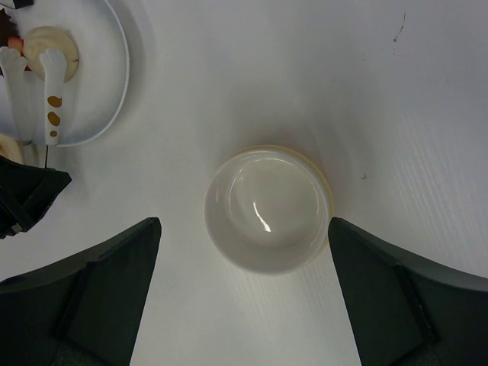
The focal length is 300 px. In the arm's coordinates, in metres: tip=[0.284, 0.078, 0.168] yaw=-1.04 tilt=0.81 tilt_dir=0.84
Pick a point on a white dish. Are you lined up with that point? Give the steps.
White dish: pixel (268, 206)
Where the gripper would land if lowered vertically: (292, 190)
Gap right in the picture ≈ -0.024 m
Gap up in the picture ≈ -0.016 m
Picture right, in the arm's axes = (cos(yaw), sin(yaw)) = (cos(-1.04), sin(-1.04)) = (0.506, -0.862)
Picture up, in the arm's axes = (-sin(yaw), cos(yaw)) = (0.862, 0.506)
Move = gap right * picture right + gap up * picture up = -0.024 * (0.506, -0.862) + (-0.016) * (0.862, 0.506) = (-0.026, 0.013) m
Goal = tip + move = (0.284, 0.078) + (-0.026, 0.013) = (0.258, 0.091) m
Length of the move = sqrt((-0.026)^2 + 0.013^2) = 0.029 m
Lined up (within 0.02 m)? 0.029 >= 0.02, so no
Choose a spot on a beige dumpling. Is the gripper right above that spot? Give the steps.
Beige dumpling: pixel (41, 38)
Where the gripper would land if lowered vertically: (292, 190)
Gap right in the picture ≈ -0.267 m
Gap up in the picture ≈ 0.161 m
Picture right, in the arm's axes = (cos(yaw), sin(yaw)) = (cos(-1.04), sin(-1.04)) = (0.506, -0.862)
Picture up, in the arm's axes = (-sin(yaw), cos(yaw)) = (0.862, 0.506)
Move = gap right * picture right + gap up * picture up = -0.267 * (0.506, -0.862) + 0.161 * (0.862, 0.506) = (0.004, 0.312) m
Goal = tip + move = (0.284, 0.078) + (0.004, 0.312) = (0.288, 0.390) m
Length of the move = sqrt(0.004^2 + 0.312^2) = 0.312 m
Lined up (within 0.02 m)? 0.312 >= 0.02, so no
